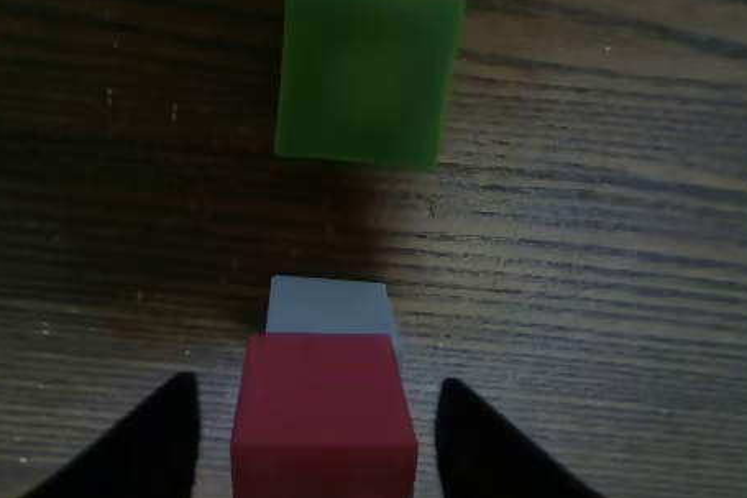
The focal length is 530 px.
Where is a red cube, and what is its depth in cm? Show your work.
Position in the image: (324, 441)
Opposite edges: (235, 420), (411, 420)
Span in pixels = 411 - 235 = 176 px
True span ~ 2.5 cm
Distance from the camera = focal length * true span / span in pixels = 530 * 2.5 / 176 = 7.5 cm
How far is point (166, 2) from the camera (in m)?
0.099
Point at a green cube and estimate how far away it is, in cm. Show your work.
Position in the image: (371, 36)
Opposite edges: (282, 66), (449, 83)
Span in pixels = sqrt((449 - 282)**2 + (83 - 66)**2) = 168 px
True span ~ 2.5 cm
Distance from the camera = focal length * true span / span in pixels = 530 * 2.5 / 168 = 7.9 cm
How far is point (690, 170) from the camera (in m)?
0.112
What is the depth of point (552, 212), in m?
0.115
